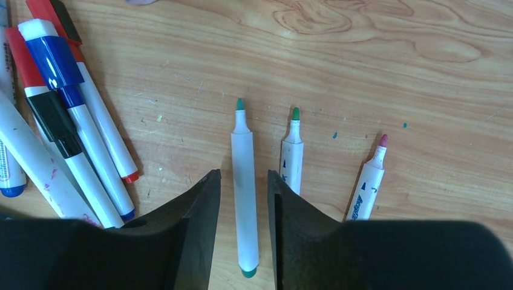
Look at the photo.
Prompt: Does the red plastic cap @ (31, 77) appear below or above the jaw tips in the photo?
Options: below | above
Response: above

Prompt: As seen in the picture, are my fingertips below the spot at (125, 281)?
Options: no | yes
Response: no

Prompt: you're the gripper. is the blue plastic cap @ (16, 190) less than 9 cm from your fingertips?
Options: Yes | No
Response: No

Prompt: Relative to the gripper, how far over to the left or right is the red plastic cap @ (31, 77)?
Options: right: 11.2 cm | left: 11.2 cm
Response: left: 11.2 cm

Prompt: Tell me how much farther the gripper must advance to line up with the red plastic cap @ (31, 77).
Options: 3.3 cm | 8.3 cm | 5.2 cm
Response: 3.3 cm

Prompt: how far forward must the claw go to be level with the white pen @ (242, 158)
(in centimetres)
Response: 0.9 cm

